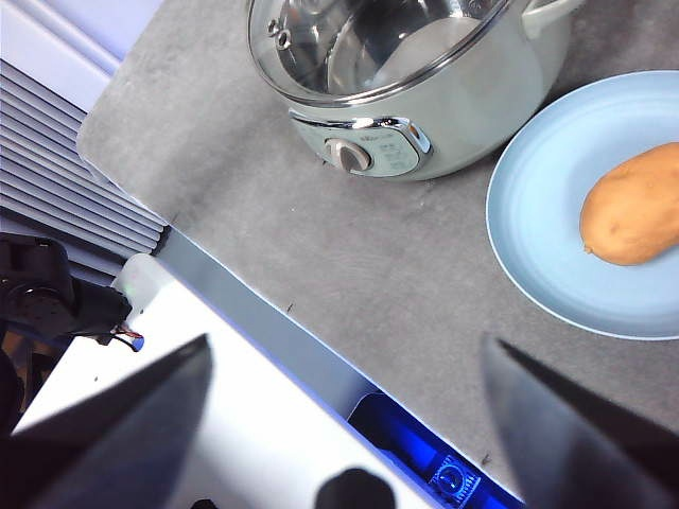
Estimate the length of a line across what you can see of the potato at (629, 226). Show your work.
Actual size ≈ 6.8 cm
Opposite edges: (629, 159), (629, 264)
Apparent size = 264 − 159 = 105 px
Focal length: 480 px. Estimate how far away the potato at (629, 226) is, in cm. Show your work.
Depth = focal length × actual size / apparent size = 480 × 6.8 / 105 = 31.1 cm
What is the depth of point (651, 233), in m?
0.298
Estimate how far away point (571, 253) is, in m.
0.357
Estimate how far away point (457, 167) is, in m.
0.396
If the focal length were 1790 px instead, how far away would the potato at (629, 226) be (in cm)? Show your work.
Depth = focal length × actual size / apparent size = 1790 × 6.8 / 105 = 115.9 cm
